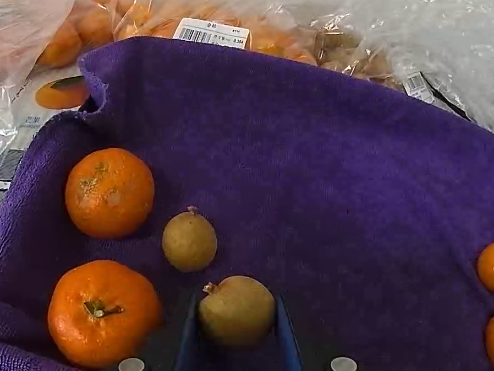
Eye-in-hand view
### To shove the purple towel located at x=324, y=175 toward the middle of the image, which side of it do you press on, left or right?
right

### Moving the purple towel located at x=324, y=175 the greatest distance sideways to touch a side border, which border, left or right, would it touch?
left

